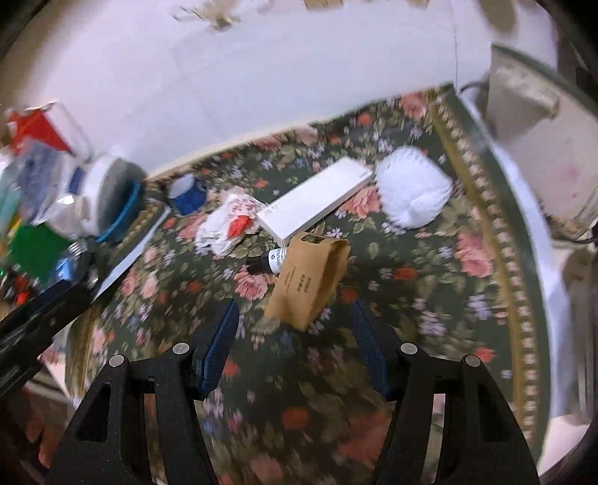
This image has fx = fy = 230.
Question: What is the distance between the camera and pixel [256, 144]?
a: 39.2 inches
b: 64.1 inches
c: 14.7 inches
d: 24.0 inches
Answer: c

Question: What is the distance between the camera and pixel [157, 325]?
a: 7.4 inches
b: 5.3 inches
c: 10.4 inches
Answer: c

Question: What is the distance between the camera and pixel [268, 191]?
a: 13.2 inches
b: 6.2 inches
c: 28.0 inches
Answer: a

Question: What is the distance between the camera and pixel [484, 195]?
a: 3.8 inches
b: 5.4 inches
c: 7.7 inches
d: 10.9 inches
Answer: c

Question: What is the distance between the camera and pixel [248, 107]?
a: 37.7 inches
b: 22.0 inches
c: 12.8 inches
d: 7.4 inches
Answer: c

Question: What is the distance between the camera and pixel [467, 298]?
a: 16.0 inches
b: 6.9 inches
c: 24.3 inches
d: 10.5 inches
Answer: b

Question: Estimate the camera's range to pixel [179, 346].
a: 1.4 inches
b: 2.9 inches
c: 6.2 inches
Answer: b

